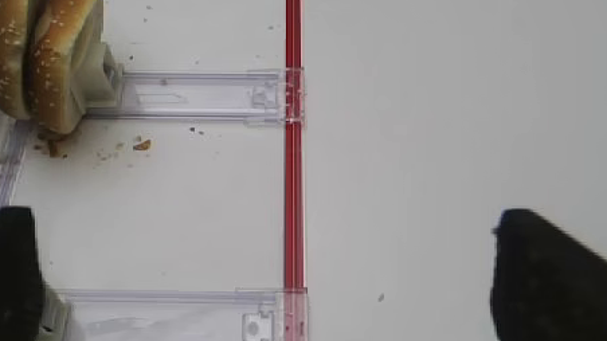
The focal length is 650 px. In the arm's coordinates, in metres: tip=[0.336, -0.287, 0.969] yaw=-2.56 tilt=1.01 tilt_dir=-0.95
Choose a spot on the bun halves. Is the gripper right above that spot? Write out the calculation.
Bun halves: pixel (43, 51)
Where the gripper would land: below the picture
Gap right in the picture: about -0.119 m
Gap up in the picture: about 0.160 m
Picture right, in the arm's axes = (cos(yaw), sin(yaw)) = (cos(-2.56), sin(-2.56)) = (-0.836, -0.549)
Picture up, in the arm's axes = (-sin(yaw), cos(yaw)) = (0.549, -0.836)
Move = gap right * picture right + gap up * picture up = -0.119 * (-0.836, -0.549) + 0.160 * (0.549, -0.836) = (0.187, -0.068) m
Target = tip + move = (0.336, -0.287) + (0.187, -0.068) = (0.523, -0.355) m
Length of the move = sqrt(0.187^2 + (-0.068)^2) = 0.199 m
Lined up (within 0.02 m)? 0.199 >= 0.02, so no
